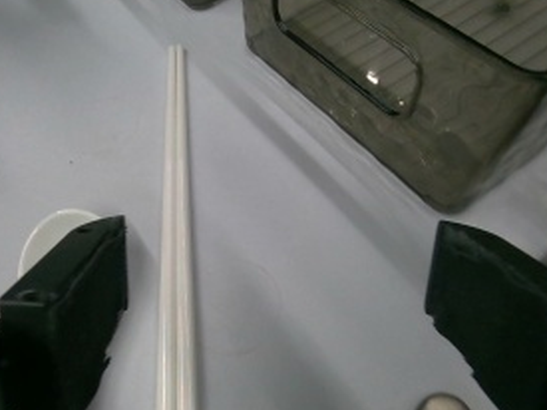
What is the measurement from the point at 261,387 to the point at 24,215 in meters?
0.134

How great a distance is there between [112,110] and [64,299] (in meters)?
0.183

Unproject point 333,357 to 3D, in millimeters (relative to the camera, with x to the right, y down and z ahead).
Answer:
(21, 55, 159)

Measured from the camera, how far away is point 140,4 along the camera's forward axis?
0.904ft

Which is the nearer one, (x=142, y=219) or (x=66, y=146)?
(x=142, y=219)

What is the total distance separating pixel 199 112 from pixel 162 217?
0.064 m

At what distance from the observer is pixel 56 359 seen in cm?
6.4

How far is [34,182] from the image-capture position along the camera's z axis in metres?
0.204

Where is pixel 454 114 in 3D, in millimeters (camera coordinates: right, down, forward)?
(60, -30, 152)

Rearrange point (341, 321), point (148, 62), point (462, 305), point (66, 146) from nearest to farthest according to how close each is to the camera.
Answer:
point (462, 305) → point (341, 321) → point (66, 146) → point (148, 62)

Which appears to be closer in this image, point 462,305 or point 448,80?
point 462,305

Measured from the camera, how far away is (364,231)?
185mm

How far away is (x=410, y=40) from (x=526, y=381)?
0.368ft

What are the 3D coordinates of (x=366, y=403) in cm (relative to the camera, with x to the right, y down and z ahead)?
(3.2, 6.8, 15.1)

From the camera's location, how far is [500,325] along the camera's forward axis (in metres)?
0.078

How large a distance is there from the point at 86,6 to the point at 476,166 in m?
0.257

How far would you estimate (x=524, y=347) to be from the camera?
0.072 m

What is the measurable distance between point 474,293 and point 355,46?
19.0 cm

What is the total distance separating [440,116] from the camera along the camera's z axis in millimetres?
158

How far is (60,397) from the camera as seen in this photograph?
0.214ft

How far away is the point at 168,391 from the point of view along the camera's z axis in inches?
6.02

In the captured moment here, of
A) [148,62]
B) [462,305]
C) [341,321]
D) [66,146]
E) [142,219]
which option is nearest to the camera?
[462,305]
